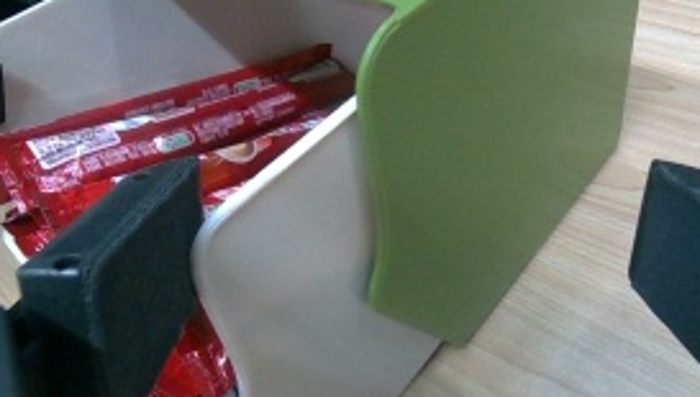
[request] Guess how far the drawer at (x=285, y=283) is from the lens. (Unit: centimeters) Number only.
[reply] 10.2
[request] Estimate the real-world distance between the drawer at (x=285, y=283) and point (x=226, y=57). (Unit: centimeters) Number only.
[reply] 14.5
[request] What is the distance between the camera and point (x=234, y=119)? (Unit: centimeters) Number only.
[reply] 19.8
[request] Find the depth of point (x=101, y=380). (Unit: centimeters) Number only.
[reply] 6.7
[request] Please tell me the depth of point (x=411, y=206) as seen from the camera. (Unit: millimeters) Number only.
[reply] 128
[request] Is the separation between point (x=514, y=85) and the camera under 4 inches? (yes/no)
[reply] no
